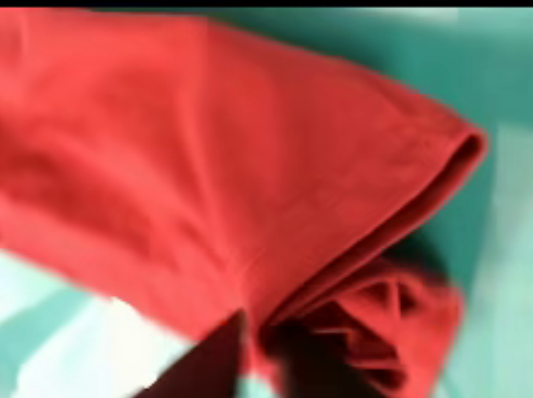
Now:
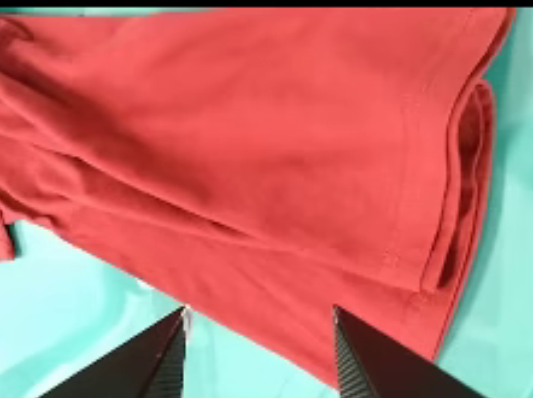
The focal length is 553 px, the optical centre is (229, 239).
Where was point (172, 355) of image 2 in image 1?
on the gripper
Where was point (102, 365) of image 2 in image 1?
on the gripper
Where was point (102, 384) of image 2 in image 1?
on the gripper
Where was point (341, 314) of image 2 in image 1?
on the gripper
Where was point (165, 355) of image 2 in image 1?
on the gripper
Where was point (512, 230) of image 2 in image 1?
[522, 284]
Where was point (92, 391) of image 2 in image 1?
on the gripper
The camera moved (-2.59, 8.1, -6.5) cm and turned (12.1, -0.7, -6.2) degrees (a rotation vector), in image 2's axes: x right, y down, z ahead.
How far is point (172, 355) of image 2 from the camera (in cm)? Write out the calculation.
In image 1: it moves with the camera, so can't triangulate
Depth by eye ~ 14.8 cm
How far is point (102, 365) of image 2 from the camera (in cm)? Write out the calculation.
In image 1: it moves with the camera, so can't triangulate
Depth by eye ~ 12.5 cm
